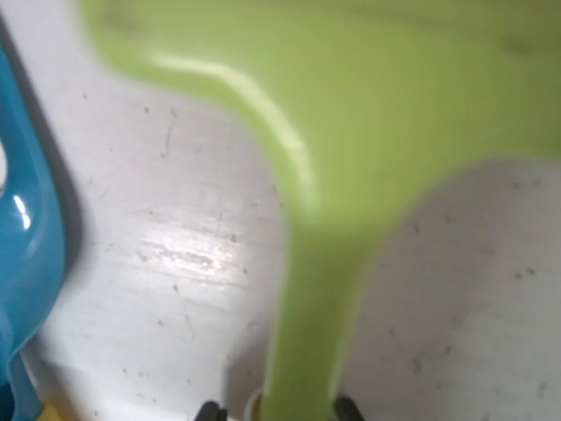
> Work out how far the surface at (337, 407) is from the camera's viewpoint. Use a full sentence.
Looking through the camera, the surface at (337, 407) is about 91 millimeters away.
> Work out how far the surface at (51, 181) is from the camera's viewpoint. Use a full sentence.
The depth of the surface at (51, 181) is 85 millimeters.
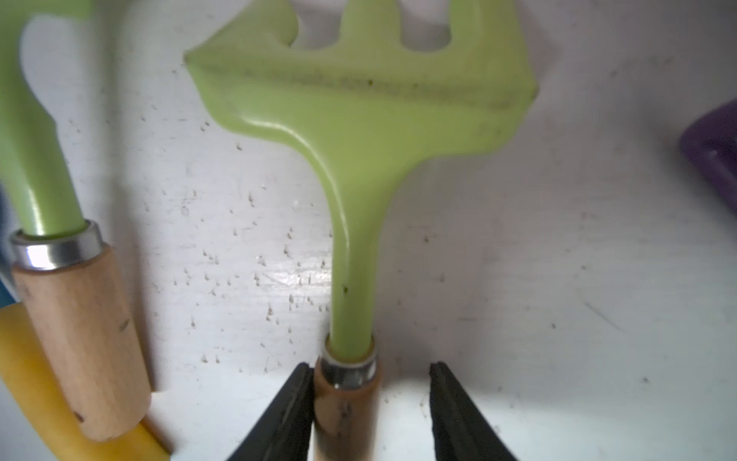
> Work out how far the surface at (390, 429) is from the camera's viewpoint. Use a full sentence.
Looking through the camera, the surface at (390, 429) is about 112 millimeters away.
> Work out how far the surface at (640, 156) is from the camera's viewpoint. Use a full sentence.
The depth of the surface at (640, 156) is 72 millimeters.
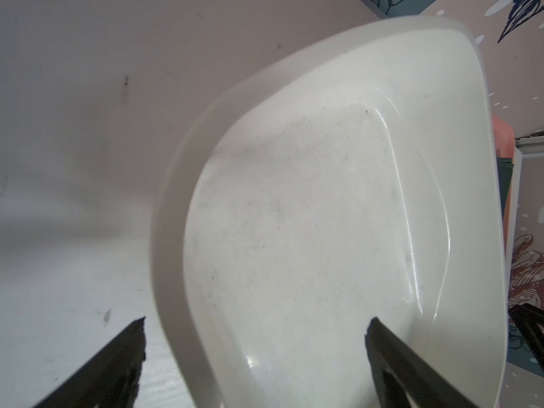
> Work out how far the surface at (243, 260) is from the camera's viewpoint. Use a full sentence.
Looking through the camera, the surface at (243, 260) is about 166 millimeters away.
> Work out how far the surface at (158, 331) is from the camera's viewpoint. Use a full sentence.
The depth of the surface at (158, 331) is 136 millimeters.
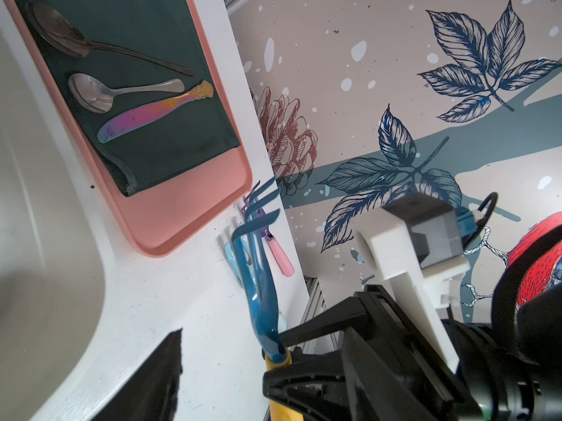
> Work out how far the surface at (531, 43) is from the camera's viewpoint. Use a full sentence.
Looking through the camera, the surface at (531, 43) is about 422 millimeters away.
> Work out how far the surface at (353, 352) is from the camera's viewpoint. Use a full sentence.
The depth of the surface at (353, 352) is 87 millimeters.
